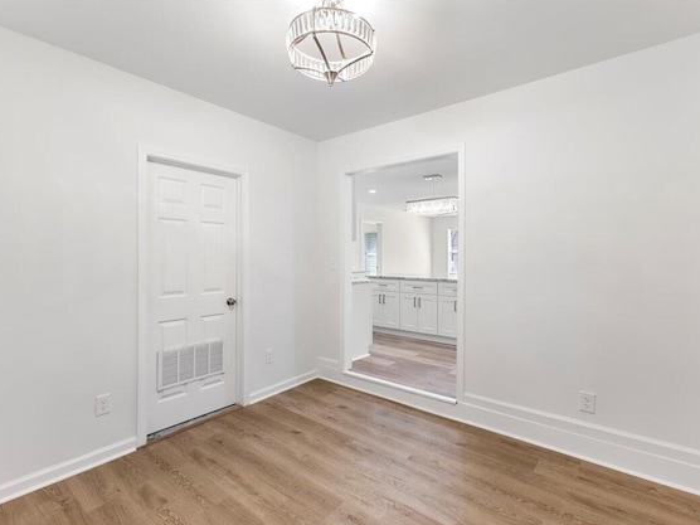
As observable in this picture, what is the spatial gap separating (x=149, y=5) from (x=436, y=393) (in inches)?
137

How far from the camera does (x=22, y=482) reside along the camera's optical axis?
2.03 metres

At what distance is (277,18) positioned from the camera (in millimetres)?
1902

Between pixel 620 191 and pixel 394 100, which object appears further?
pixel 394 100

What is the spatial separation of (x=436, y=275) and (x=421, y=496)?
7406 millimetres

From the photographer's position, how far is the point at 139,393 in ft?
8.28

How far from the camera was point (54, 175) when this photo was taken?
2.17 meters

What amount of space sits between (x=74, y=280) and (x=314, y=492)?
1.94m

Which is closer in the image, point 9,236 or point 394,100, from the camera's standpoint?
point 9,236

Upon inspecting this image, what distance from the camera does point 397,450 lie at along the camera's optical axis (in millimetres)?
2456

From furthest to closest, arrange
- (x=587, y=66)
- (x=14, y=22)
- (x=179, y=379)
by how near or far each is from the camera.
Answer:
(x=179, y=379), (x=587, y=66), (x=14, y=22)

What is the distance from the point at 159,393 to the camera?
2.73 meters

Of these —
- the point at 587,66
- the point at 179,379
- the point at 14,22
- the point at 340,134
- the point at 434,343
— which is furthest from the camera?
the point at 434,343

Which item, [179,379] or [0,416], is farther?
[179,379]

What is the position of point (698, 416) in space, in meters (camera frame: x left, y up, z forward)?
(-1.97, -0.87, 1.99)

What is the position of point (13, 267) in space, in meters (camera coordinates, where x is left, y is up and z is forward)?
(1.89, -0.03, 2.02)

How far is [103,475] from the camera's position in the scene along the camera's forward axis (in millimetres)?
2200

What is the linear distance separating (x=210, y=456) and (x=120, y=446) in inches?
24.3

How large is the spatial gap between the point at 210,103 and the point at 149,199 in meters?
0.97

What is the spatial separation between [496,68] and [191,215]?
8.26ft

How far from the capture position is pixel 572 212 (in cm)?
240

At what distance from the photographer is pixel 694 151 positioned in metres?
2.00

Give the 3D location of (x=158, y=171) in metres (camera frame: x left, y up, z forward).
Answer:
(1.45, 0.69, 2.71)
